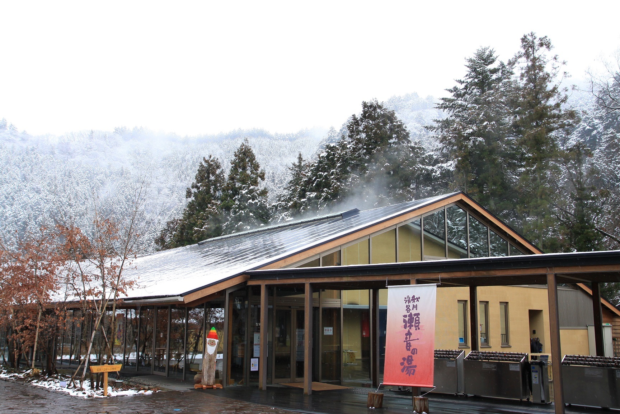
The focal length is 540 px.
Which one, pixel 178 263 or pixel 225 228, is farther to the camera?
pixel 225 228

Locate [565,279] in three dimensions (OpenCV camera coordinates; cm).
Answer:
(526, 149, 1105)

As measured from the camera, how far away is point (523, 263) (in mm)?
9766

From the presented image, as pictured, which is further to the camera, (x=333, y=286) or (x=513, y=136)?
(x=513, y=136)

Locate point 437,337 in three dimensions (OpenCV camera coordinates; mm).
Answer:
(4008, 4086, 16797)

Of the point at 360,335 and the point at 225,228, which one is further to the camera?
the point at 225,228

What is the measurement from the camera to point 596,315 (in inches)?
500

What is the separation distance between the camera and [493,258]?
10023 millimetres

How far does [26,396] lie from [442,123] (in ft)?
134

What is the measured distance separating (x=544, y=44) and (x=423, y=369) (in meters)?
34.0

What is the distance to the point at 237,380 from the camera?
1405 cm

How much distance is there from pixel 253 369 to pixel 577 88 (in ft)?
90.1

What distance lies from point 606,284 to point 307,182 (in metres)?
24.5

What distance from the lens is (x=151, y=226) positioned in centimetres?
2327

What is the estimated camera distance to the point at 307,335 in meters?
12.6

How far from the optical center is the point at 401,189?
133 feet

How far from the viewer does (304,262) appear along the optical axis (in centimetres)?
1455

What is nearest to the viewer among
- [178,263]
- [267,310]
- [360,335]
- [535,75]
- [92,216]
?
[267,310]

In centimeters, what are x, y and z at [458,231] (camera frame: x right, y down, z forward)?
(490, 82, 1769)

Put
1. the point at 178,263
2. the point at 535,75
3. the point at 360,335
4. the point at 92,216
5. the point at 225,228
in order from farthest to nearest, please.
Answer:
1. the point at 92,216
2. the point at 225,228
3. the point at 535,75
4. the point at 178,263
5. the point at 360,335

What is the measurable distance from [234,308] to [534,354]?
33.7 feet

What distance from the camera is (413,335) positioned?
33.9ft

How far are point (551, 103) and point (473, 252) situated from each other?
2659cm
